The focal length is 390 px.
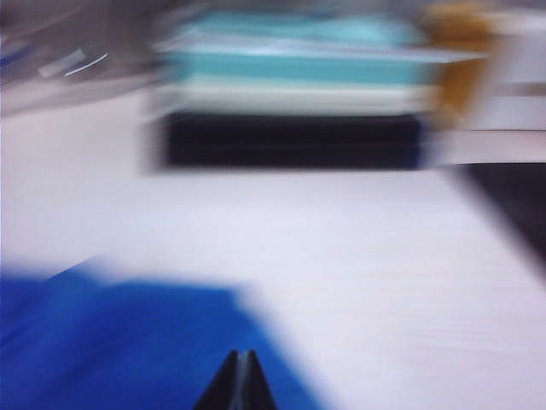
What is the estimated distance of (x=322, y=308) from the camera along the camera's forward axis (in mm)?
257

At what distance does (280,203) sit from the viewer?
344 mm

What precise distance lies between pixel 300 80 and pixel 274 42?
46mm

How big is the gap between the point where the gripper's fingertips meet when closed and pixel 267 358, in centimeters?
11.0

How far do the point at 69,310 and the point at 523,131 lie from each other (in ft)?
1.786

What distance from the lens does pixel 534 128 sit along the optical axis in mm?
501

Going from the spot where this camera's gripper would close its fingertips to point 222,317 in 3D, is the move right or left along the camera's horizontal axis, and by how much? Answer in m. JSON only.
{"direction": "left", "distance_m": 0.021}

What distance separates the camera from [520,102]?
18.73 inches

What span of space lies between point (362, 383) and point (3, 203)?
0.983 feet

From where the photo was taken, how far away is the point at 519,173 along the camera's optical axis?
16.38 inches

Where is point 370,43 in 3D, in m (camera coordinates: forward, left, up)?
(0.408, -0.097, 0.167)

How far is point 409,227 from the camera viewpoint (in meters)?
0.332

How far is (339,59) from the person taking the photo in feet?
1.252

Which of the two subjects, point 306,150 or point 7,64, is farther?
point 7,64

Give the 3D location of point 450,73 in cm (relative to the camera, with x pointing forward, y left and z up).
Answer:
(44.9, -19.9, 15.0)

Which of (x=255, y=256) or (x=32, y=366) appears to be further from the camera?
(x=255, y=256)

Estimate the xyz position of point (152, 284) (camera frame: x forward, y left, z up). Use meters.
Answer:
(0.214, 0.069, -0.044)

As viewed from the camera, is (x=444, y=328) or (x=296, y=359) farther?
(x=444, y=328)

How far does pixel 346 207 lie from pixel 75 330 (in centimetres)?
23.2

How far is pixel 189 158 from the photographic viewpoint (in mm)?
369

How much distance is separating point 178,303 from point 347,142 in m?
0.245

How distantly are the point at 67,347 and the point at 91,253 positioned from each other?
0.104 meters

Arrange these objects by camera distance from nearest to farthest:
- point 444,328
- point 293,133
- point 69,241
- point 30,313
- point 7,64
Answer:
point 30,313
point 444,328
point 69,241
point 293,133
point 7,64

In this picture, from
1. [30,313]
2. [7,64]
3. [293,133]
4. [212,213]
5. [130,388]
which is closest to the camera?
[130,388]

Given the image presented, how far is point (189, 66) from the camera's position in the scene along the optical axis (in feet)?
1.190

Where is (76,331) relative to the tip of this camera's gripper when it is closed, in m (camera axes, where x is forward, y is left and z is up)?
(0.095, 0.089, -0.025)

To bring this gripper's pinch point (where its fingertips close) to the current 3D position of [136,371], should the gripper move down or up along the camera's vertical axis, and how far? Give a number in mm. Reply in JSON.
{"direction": "down", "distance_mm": 42}
